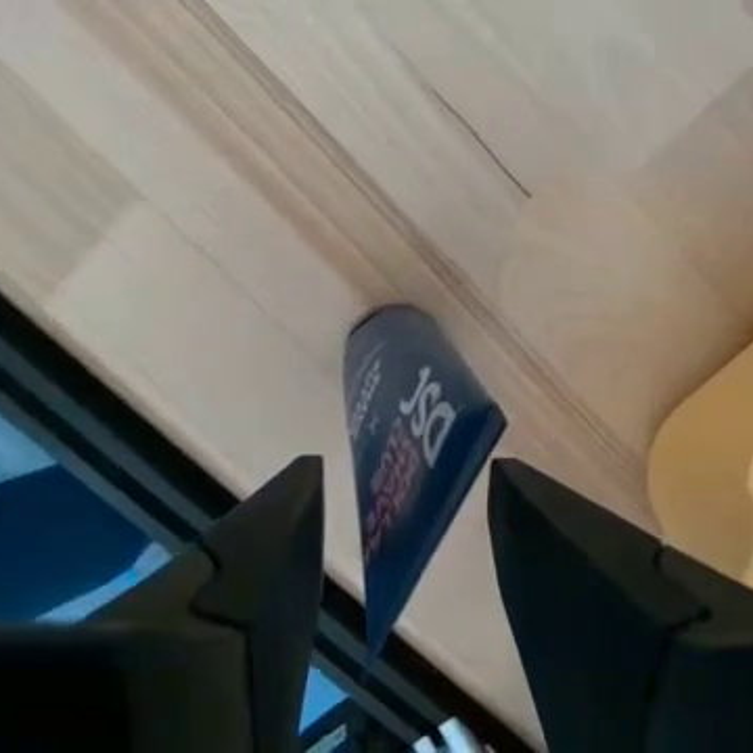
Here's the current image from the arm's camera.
the small dark blue tube at (411, 459) up/down offset (gripper frame) (cm; count up as positive): 0.2
fingertip approach offset of the small dark blue tube at (411, 459) (cm): 0.6
